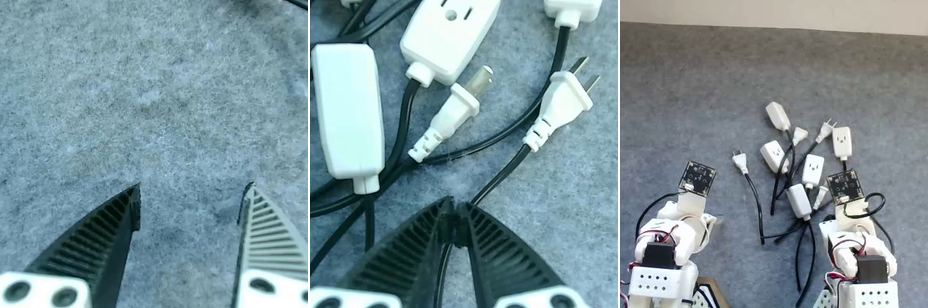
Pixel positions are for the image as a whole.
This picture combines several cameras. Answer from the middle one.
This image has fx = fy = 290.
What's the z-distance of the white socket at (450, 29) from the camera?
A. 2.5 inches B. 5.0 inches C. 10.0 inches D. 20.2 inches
B

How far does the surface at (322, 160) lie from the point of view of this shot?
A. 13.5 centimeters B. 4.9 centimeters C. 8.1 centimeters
A

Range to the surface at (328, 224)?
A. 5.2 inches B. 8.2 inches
A

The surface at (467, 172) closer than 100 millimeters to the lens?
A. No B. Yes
A

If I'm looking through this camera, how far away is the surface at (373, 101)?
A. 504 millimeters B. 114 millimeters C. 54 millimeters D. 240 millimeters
B

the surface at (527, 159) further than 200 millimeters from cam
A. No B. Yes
A

